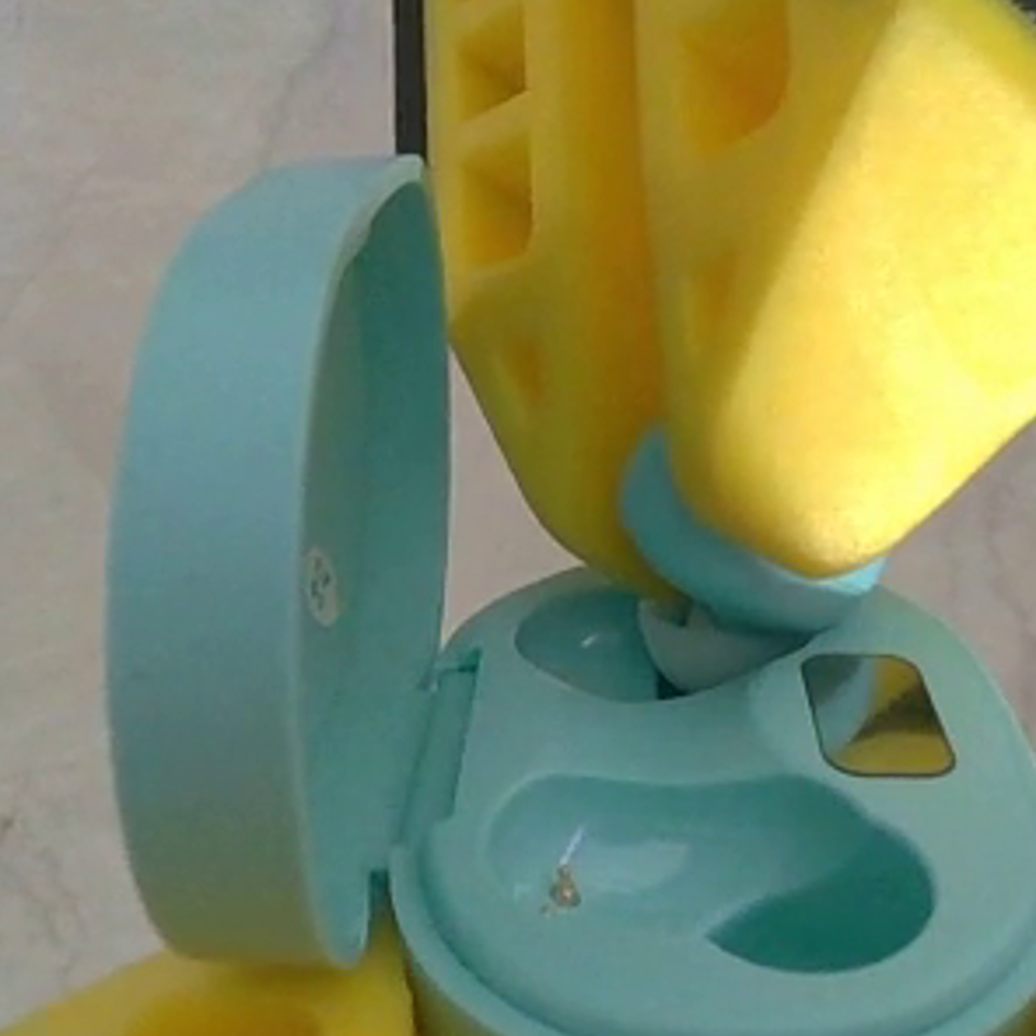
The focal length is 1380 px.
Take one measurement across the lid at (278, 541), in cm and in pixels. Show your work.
Real size ≈ 3.8 cm
Endpoints: (278, 173), (278, 960)
Size in pixels = 960 - 173 = 787 px
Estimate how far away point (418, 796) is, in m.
0.08
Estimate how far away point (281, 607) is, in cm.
5.6
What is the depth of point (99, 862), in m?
0.31
